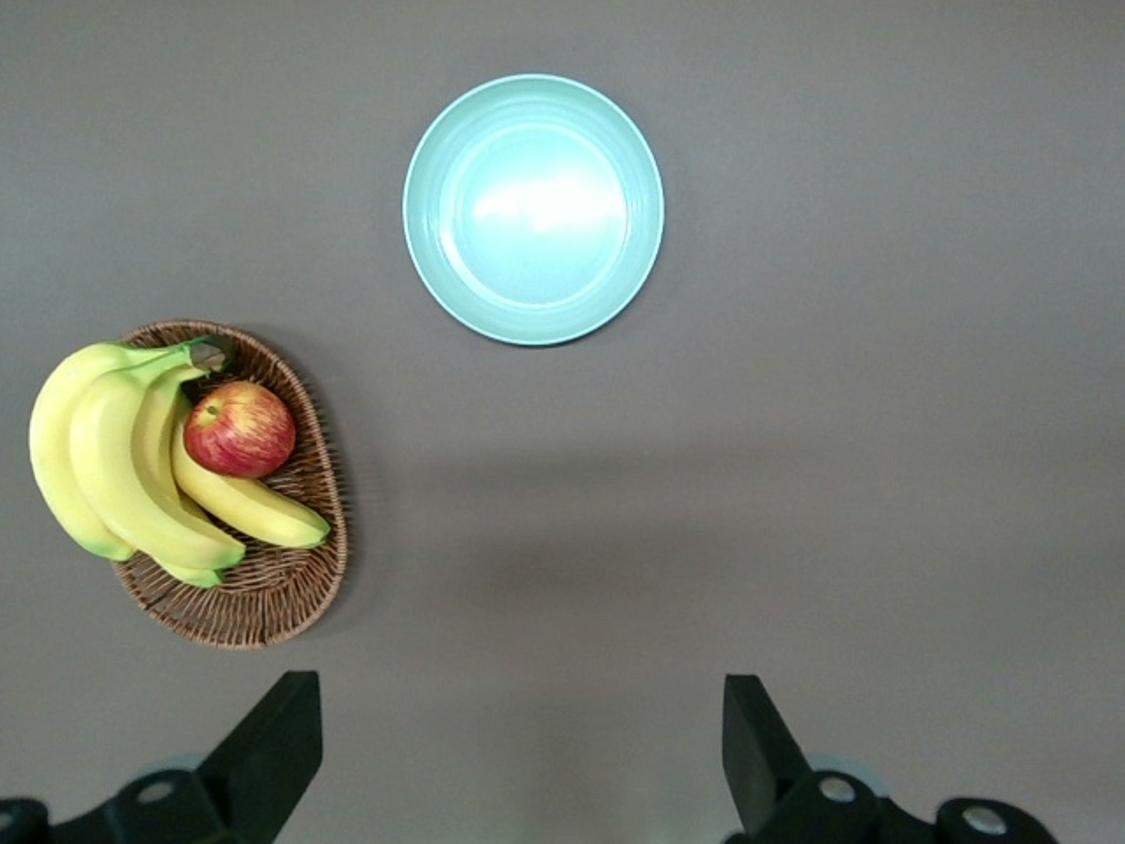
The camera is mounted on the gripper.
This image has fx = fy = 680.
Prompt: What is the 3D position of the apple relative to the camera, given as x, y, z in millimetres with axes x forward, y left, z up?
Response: (512, 248, -2)

